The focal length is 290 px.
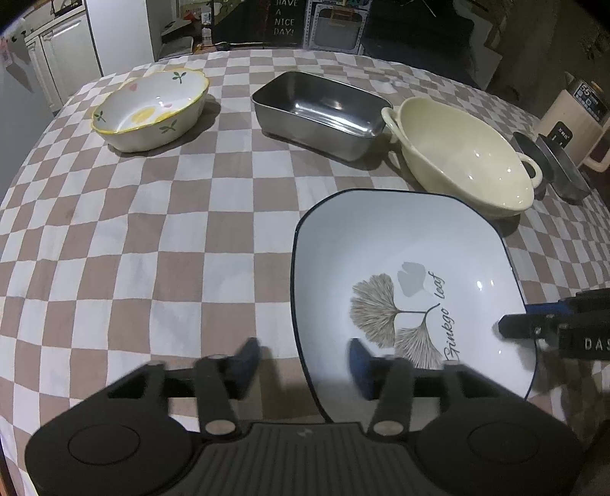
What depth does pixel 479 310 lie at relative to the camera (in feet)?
0.64

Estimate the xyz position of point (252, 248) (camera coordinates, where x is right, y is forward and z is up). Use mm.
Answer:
(-41, 221, 24)

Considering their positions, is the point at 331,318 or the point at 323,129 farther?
the point at 323,129

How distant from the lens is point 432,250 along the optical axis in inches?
8.21

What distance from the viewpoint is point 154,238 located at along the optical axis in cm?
21.5

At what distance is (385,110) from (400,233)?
13.0cm

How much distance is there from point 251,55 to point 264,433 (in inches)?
21.63

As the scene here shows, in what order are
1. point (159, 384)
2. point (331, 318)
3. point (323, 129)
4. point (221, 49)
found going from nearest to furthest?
point (159, 384), point (331, 318), point (323, 129), point (221, 49)

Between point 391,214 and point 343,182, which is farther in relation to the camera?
point 343,182

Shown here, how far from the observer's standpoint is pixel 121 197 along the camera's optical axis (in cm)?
22.9

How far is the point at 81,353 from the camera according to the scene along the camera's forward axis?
16.6 cm

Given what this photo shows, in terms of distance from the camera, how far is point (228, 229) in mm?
225

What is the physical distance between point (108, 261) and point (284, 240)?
0.15m

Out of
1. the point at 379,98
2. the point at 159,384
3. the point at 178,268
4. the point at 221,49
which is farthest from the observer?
the point at 221,49

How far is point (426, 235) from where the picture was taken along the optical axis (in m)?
0.21

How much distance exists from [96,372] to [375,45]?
2027mm

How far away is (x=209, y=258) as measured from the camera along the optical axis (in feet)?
0.70

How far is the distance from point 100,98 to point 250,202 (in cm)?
38.5

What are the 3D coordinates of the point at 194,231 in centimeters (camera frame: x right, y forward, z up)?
(-9.1, 22.1, 3.9)

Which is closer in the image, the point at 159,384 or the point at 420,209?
the point at 159,384

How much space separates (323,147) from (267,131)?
0.230 ft

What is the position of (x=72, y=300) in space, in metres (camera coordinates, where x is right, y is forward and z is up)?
(-0.197, 0.182, -0.018)

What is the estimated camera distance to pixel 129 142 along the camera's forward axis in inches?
9.16
